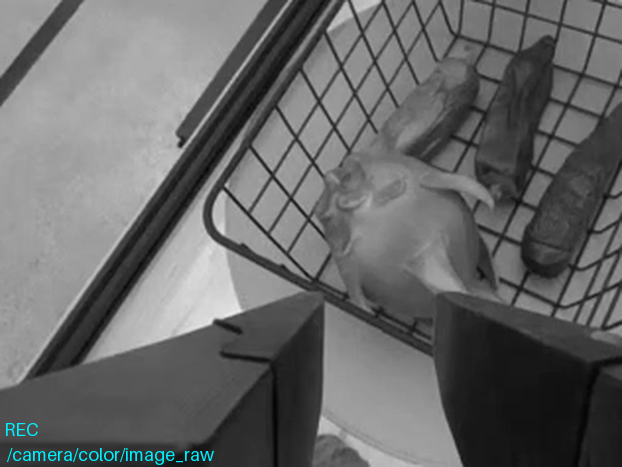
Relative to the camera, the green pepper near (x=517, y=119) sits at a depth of 0.428 m.
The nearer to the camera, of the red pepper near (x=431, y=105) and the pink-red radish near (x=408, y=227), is the pink-red radish.
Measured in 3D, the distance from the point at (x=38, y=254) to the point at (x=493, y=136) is 1.333 m.
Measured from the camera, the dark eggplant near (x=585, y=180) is 0.401 m away.
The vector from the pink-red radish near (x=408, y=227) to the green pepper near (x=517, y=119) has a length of 0.136 m.
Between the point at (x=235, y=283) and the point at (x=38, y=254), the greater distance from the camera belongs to the point at (x=38, y=254).
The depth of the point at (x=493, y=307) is 0.095 m.
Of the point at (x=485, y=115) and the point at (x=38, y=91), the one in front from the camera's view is the point at (x=485, y=115).
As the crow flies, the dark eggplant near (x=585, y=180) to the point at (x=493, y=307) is 0.343 m.
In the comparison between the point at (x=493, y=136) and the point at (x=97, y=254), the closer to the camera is the point at (x=493, y=136).
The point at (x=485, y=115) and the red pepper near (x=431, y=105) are 0.051 m apart.
